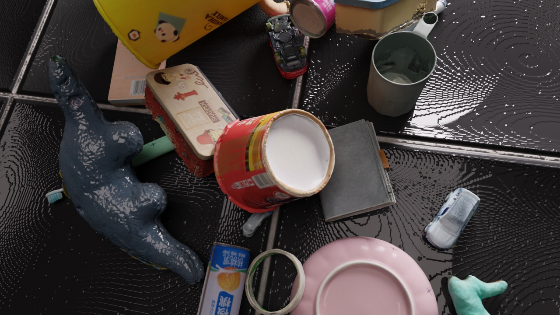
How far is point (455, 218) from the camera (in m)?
0.524
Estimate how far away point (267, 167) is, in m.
0.472
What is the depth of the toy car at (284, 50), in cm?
65.1
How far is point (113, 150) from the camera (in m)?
0.515
